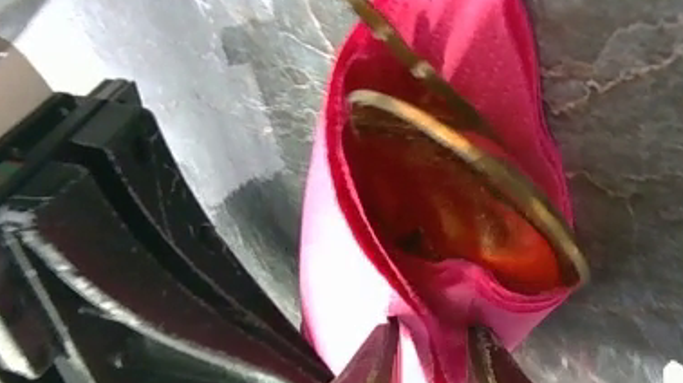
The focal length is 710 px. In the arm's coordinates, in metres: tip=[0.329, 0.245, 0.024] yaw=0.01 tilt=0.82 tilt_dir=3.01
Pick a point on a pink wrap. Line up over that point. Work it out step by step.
Pink wrap: pixel (456, 6)
Spot straight below the gripper: (434, 340)
Gap right in the image ≈ 0.000 m
Gap up in the image ≈ 0.072 m
Image right, in the arm's axes = (cos(yaw), sin(yaw)) = (cos(0.01), sin(0.01)) = (1.000, 0.010)
Image up, in the arm's axes = (-sin(yaw), cos(yaw)) = (-0.010, 1.000)
Move = gap right × image right + gap up × image up = 0.000 × (1.000, 0.010) + 0.072 × (-0.010, 1.000) = (-0.001, 0.072) m
New position = tip + move = (0.329, 0.245) + (-0.001, 0.072) = (0.328, 0.317) m
Length of the move = √((-0.001)² + 0.072²) = 0.072 m
Already lined up (within 0.02 m)? 0.072 ≥ 0.02, so no
